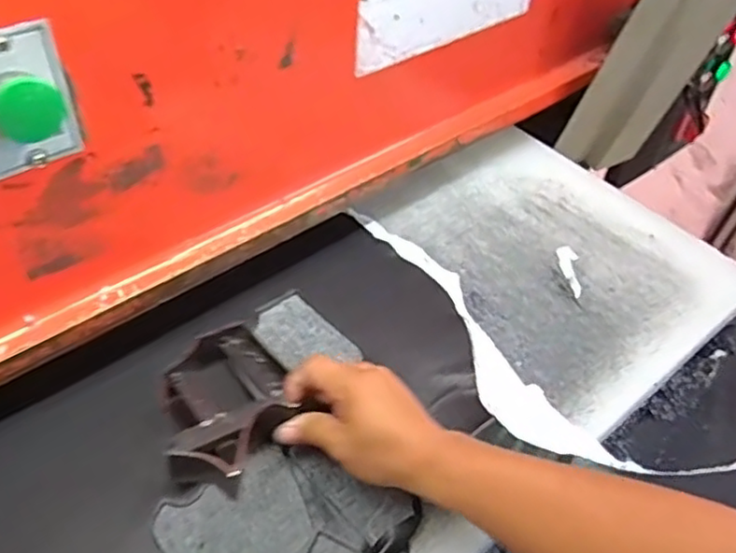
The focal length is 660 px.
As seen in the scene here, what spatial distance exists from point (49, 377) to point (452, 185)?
476 mm

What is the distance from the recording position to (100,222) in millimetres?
495

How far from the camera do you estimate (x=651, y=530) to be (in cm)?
37.1

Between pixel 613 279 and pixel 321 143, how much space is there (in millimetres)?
331

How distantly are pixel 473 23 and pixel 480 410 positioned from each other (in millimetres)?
378

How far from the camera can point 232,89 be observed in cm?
49.8

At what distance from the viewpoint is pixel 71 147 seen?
0.433m

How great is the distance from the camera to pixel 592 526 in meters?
0.386

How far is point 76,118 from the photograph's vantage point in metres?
0.427

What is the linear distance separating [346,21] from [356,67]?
4.7cm

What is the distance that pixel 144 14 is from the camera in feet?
1.366

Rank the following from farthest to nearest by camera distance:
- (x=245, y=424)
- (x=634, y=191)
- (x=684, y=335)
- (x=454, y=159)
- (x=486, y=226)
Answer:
(x=634, y=191), (x=454, y=159), (x=486, y=226), (x=684, y=335), (x=245, y=424)

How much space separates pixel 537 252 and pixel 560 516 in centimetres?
35.9

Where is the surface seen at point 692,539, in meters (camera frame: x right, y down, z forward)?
(0.178, 0.144, 0.361)

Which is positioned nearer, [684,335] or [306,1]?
[306,1]

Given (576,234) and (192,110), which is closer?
(192,110)

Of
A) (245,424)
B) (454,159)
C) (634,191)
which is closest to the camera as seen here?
(245,424)

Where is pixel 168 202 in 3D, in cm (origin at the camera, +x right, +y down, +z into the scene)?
(-16.0, -5.9, 52.8)

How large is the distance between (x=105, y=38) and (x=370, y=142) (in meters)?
0.297

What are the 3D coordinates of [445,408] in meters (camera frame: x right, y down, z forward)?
(0.065, 0.112, 0.559)

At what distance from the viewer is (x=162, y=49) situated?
1.444ft

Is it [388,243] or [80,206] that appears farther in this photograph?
[388,243]

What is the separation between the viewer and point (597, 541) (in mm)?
383
